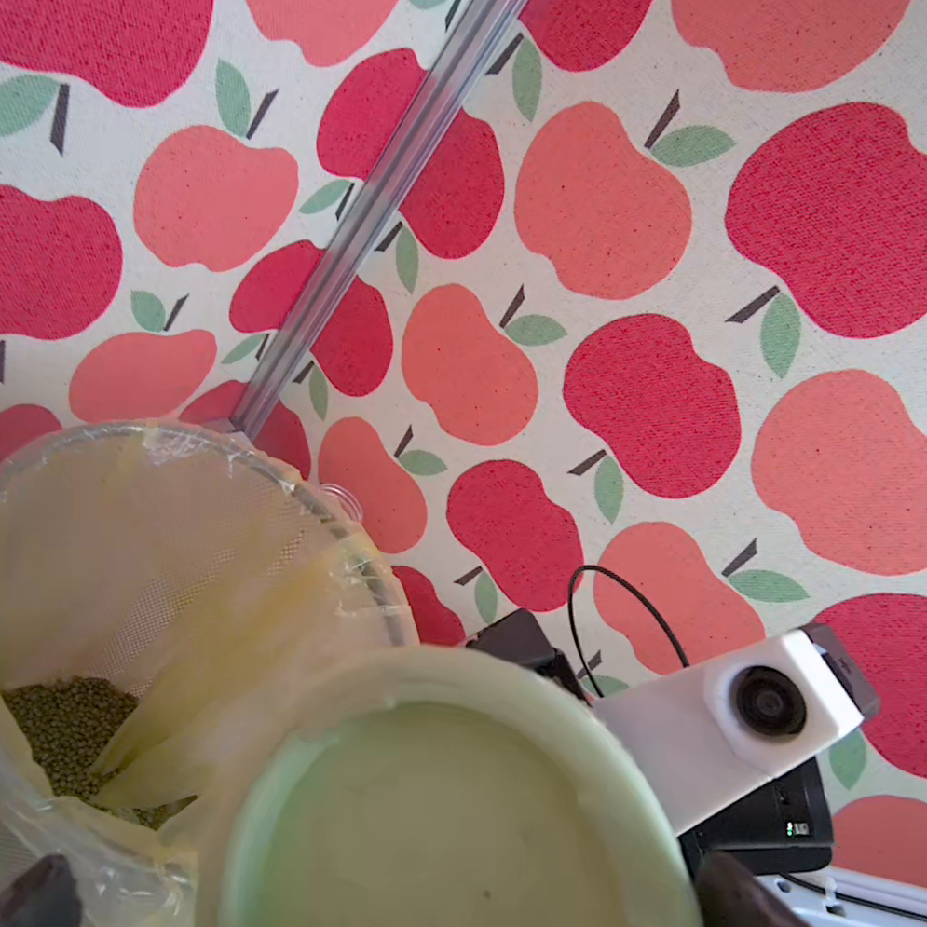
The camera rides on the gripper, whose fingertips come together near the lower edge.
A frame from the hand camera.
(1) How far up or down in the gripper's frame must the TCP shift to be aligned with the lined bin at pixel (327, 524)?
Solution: 3.4 in down
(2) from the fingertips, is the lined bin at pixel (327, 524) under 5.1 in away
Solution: no
